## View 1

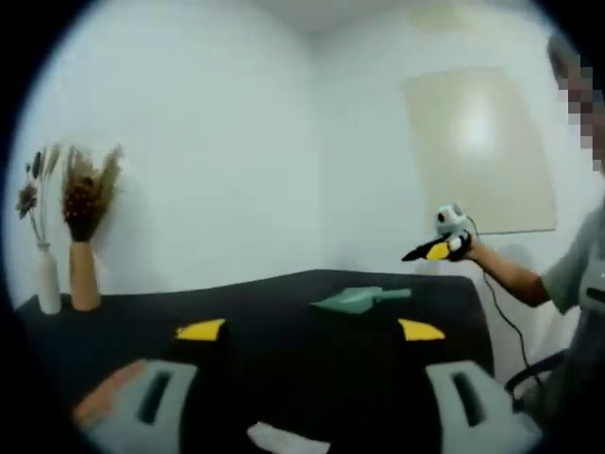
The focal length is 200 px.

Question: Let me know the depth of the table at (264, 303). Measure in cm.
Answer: I'd say 42.4 cm.

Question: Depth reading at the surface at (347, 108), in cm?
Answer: I'd say 85.8 cm.

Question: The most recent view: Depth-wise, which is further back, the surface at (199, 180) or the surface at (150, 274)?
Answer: That's the surface at (199, 180).

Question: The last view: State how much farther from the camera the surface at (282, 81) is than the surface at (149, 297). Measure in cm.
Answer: by 43.4 cm

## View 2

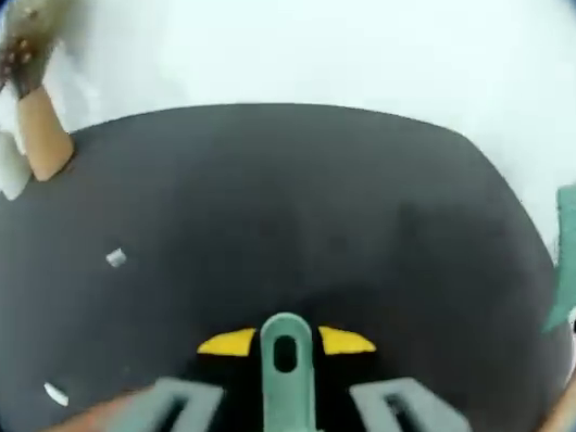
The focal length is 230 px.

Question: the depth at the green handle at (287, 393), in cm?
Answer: 8.7 cm.

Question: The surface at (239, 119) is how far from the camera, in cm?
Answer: 31.1 cm from the camera.

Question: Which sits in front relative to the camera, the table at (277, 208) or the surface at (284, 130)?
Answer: It's the table at (277, 208).

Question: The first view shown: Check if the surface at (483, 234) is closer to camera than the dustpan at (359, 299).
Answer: no

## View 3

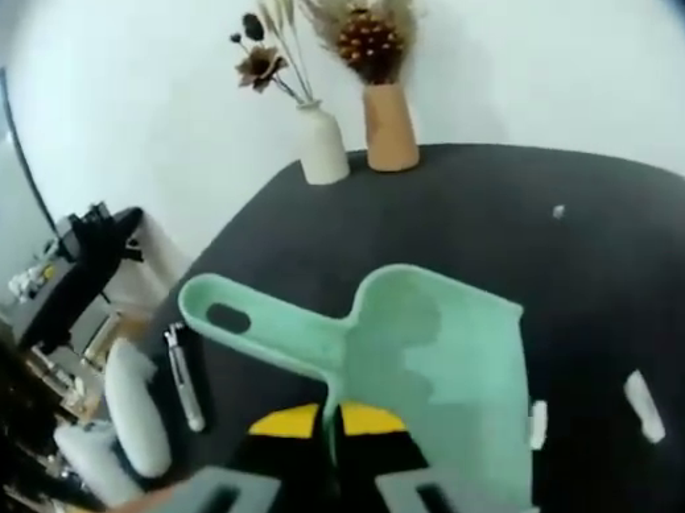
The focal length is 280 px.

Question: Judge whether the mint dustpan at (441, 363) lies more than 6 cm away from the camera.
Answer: yes

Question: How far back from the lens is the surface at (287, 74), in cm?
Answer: About 48.2 cm.

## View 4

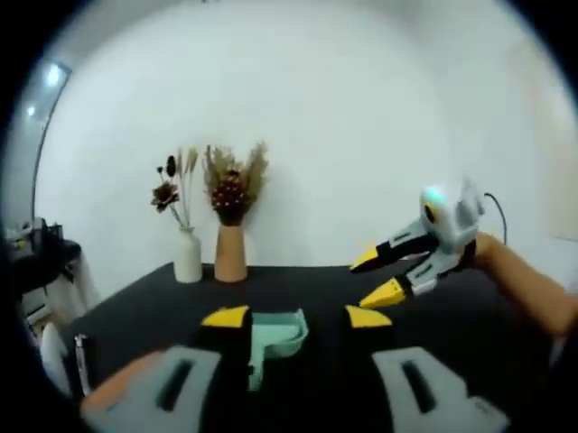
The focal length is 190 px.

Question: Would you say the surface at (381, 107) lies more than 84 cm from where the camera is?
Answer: no

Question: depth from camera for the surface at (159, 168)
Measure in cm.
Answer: 33.3 cm from the camera.

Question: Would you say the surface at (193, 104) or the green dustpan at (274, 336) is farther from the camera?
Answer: The surface at (193, 104) is deeper.

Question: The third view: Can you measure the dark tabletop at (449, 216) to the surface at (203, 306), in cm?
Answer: About 26.6 cm, straight-line.

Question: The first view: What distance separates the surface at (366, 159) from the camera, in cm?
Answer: About 81.7 cm.

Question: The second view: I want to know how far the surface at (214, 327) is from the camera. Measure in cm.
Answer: 13.7 cm or so.

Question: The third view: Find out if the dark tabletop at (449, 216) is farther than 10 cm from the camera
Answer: yes

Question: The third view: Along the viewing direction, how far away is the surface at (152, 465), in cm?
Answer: The surface at (152, 465) sits about 11.0 cm away.

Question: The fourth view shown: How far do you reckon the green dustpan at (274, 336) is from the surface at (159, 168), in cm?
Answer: 40.6 cm or so.

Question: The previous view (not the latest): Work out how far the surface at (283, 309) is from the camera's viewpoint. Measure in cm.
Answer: About 11.8 cm from the camera.

